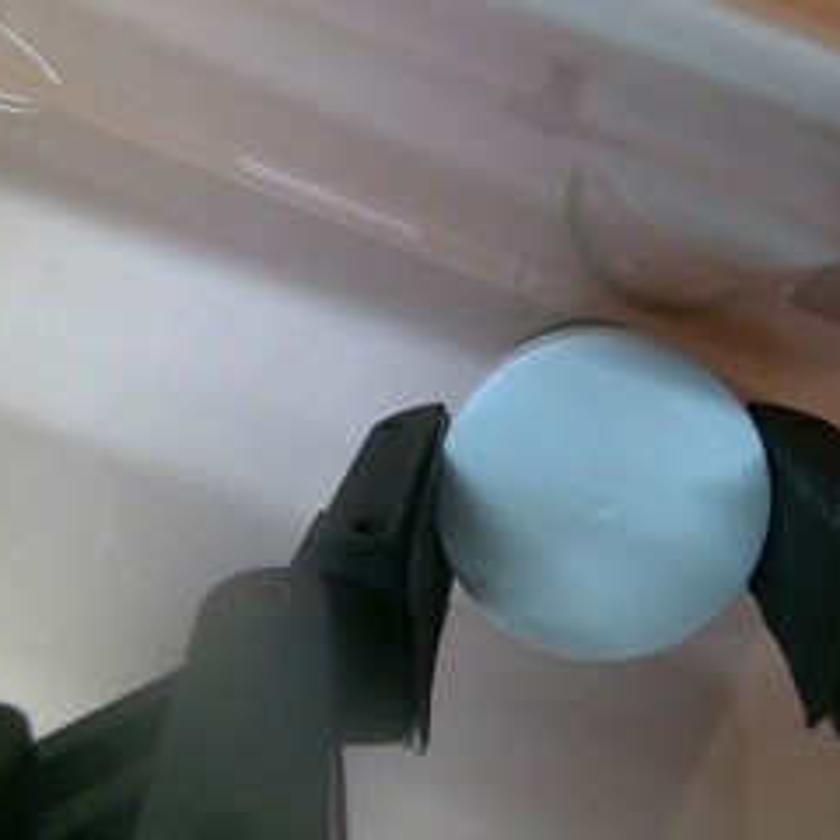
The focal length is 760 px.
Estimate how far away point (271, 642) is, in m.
0.062
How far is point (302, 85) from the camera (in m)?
0.150
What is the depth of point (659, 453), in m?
0.088
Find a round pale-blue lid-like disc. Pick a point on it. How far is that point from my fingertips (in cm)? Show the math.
Where the fingertips would meet: pixel (587, 463), depth: about 11.2 cm
Round pale-blue lid-like disc: pixel (603, 498), depth: about 8.9 cm
Forward = object depth - fingertip depth = 8.9 - 11.2 = -2.3 cm
Right of the fingertips: about 0.0 cm
Down from the fingertips: about 0.3 cm
Distance = sqrt(forward^2 + right^2 + down^2) = sqrt((-2.3)^2 + 0.0^2 + 0.3^2) = 2.3 cm
